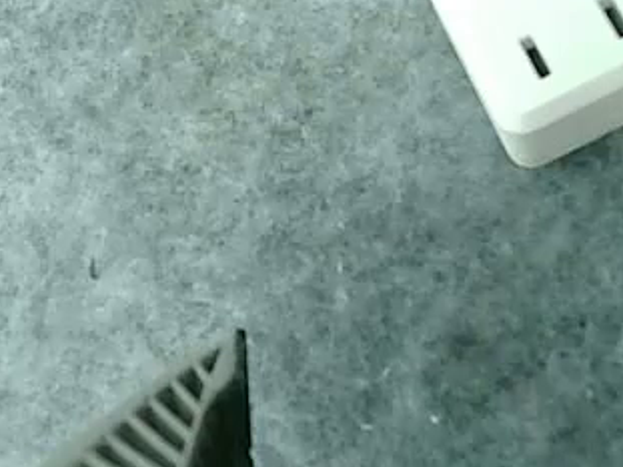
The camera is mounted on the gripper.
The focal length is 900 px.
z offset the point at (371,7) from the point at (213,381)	0.045 meters.
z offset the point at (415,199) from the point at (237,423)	0.035 meters.
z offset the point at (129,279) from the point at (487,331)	0.023 meters.
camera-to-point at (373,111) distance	0.155 meters.
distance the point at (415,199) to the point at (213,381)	0.053 meters.
